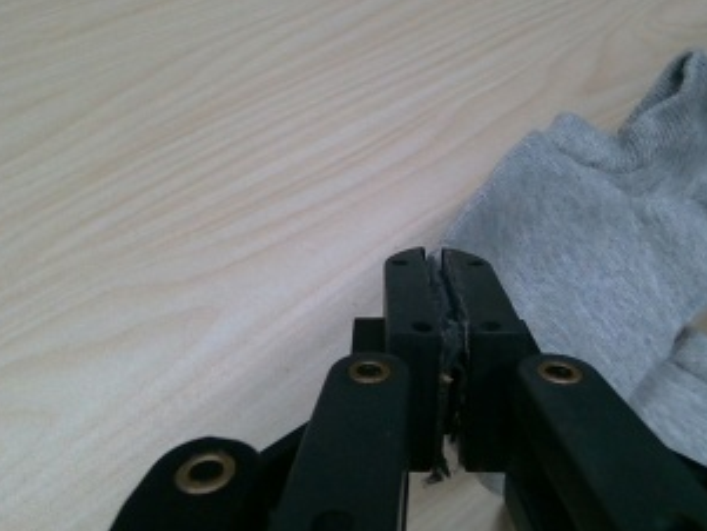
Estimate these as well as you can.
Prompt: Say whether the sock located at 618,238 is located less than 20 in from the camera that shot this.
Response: yep

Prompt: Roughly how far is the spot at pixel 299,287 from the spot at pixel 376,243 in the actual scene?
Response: Approximately 1.4 in.

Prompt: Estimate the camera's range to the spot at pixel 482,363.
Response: 3.0 in, roughly.

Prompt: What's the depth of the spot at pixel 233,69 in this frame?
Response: About 9.7 in.

